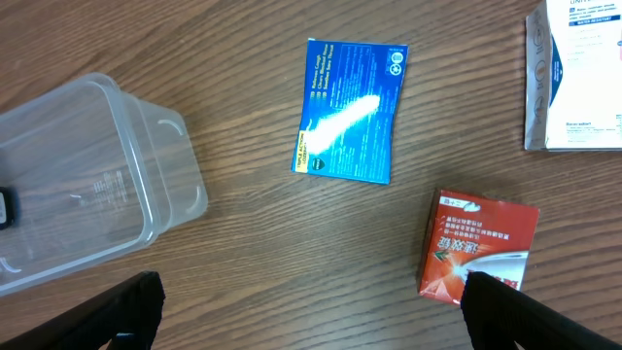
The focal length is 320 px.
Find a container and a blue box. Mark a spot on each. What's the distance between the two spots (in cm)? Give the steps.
Container: at (100, 174), depth ~ 34.5 cm
Blue box: at (355, 71), depth ~ 25.3 cm
Offset in the image plane ~ 28.0 cm
Depth offset = 34.5 - 25.3 = 9.2 cm
Total distance = sqrt(offset in the image plane**2 + depth offset**2) = sqrt(28.0**2 + 9.2**2) = 29.5 cm
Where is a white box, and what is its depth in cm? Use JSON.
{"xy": [573, 105], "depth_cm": 21.6}
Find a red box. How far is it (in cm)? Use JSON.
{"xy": [480, 227], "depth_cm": 23.6}
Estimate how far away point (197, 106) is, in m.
0.32
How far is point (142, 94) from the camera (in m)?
0.33
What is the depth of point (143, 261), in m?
0.34
